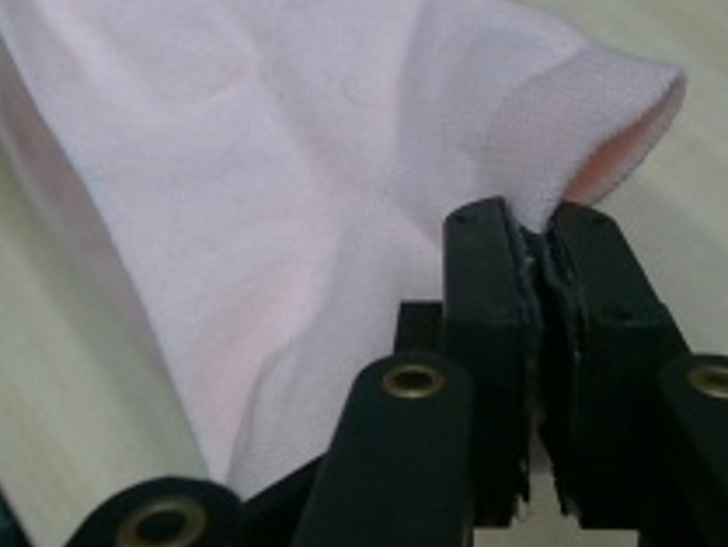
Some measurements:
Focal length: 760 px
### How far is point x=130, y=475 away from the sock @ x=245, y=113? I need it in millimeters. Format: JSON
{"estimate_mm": 102}

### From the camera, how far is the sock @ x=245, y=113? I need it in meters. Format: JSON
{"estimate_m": 0.130}

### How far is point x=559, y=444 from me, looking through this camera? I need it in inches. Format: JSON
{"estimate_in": 3.1}

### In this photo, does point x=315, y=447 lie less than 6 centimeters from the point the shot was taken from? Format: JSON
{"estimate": false}

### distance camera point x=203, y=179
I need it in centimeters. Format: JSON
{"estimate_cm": 12.3}

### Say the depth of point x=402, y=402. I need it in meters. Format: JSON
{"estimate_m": 0.068}

